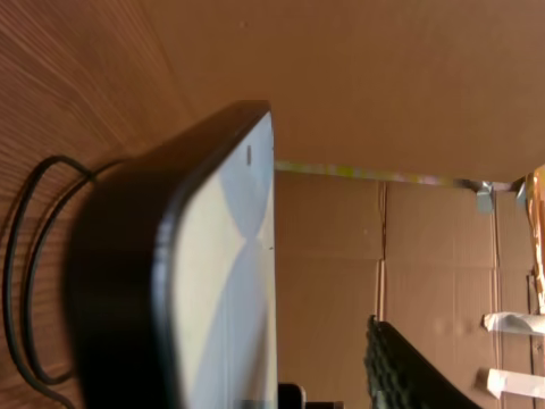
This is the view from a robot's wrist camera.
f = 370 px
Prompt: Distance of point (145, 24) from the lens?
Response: 45.4 cm

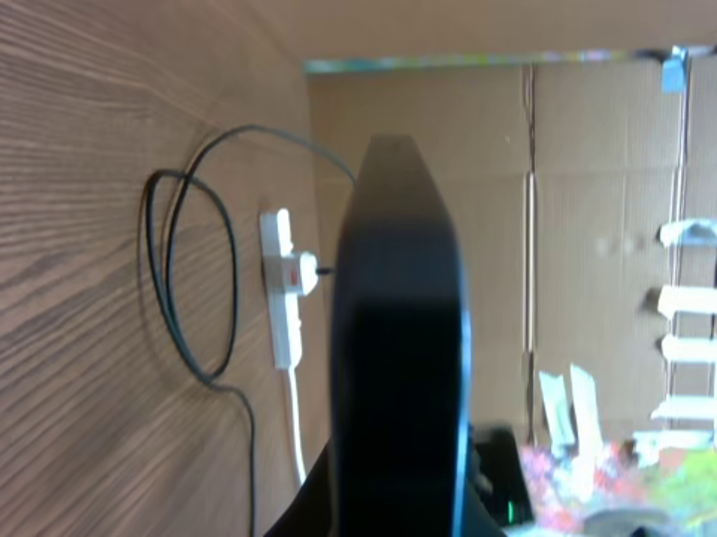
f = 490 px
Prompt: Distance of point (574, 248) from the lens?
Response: 98.3 cm

